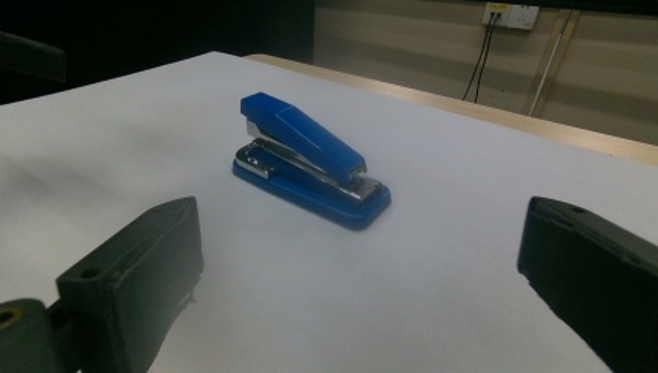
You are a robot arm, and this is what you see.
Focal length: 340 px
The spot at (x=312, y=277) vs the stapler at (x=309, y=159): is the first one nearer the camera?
Yep.

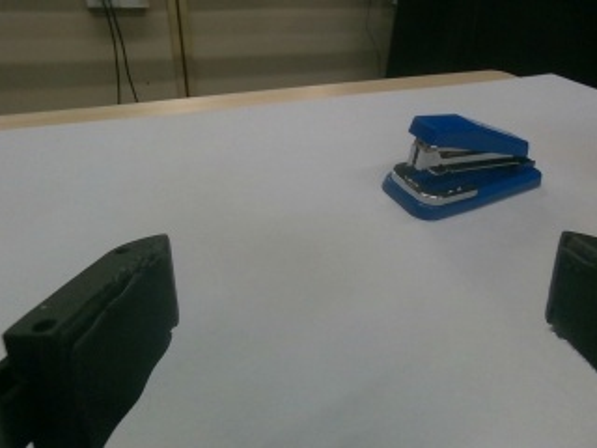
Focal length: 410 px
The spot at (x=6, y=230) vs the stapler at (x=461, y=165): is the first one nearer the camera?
Yep.

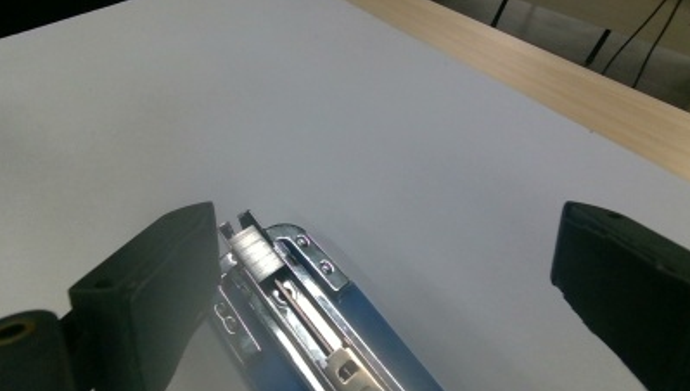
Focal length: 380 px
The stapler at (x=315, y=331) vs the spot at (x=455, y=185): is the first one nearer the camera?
Yep.

